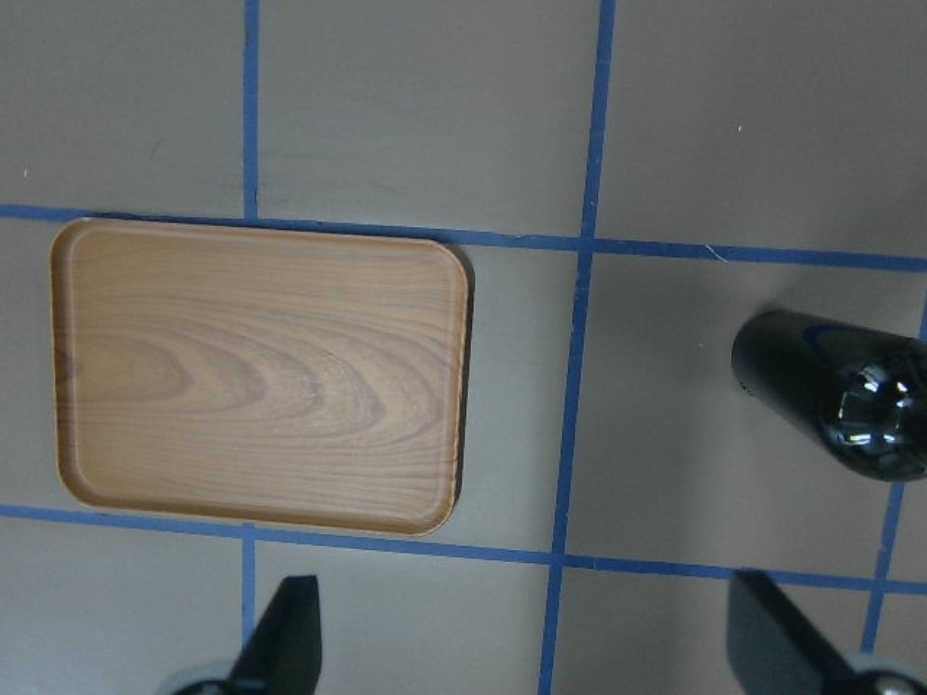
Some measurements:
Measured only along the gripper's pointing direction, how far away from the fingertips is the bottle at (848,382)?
approx. 17.5 cm

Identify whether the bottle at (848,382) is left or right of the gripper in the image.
right

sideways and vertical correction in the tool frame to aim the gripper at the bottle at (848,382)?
right: 17.3 cm, up: 2.2 cm

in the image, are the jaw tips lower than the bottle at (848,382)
yes

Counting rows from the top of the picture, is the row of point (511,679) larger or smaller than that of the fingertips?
larger

